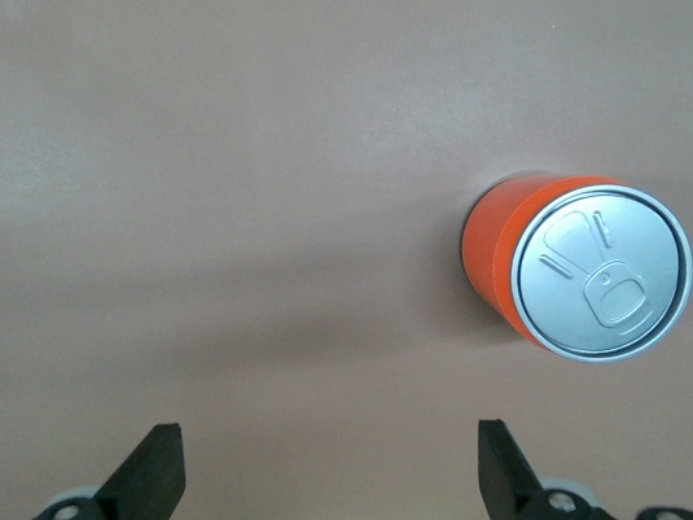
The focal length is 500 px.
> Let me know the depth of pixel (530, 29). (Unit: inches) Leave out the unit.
23.5
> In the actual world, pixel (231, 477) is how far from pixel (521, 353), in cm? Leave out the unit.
44.3
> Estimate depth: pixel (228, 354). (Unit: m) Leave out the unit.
0.693
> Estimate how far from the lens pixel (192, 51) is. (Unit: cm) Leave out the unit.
62.6
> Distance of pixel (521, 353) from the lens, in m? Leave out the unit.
0.668
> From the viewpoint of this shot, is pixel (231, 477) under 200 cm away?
yes
